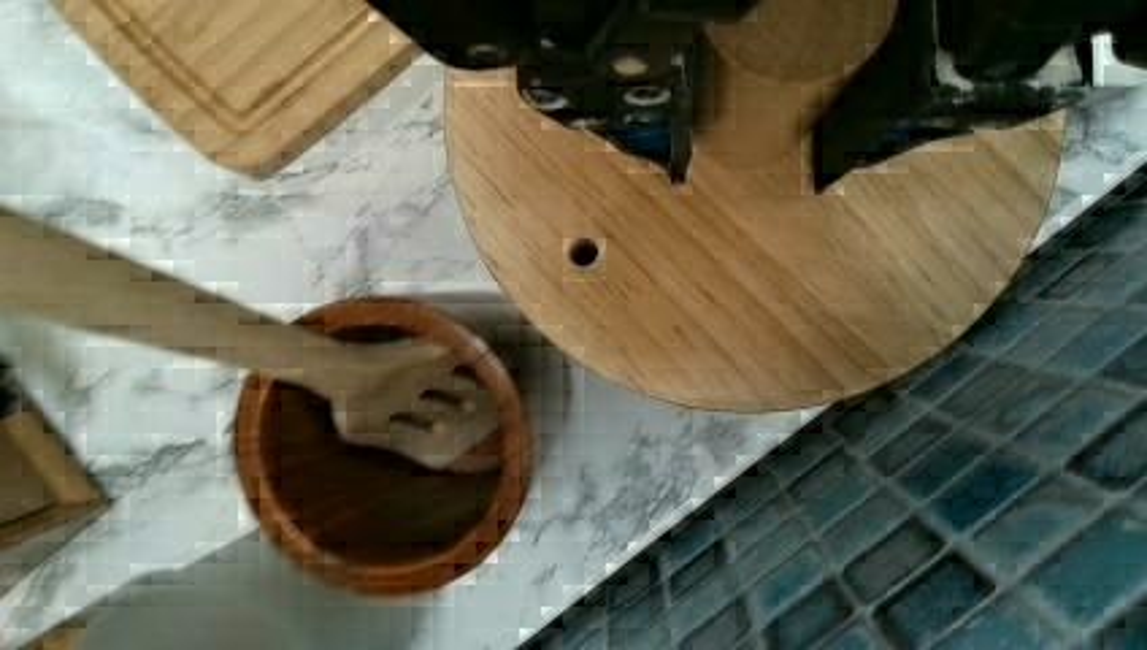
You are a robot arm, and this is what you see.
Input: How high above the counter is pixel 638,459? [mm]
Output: about 0 mm
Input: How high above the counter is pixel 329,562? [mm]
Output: about 148 mm
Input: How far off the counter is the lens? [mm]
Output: about 388 mm
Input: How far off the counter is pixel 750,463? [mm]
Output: about 0 mm
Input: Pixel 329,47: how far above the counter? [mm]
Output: about 18 mm
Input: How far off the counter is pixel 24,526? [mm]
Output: about 53 mm
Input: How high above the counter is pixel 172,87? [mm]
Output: about 18 mm
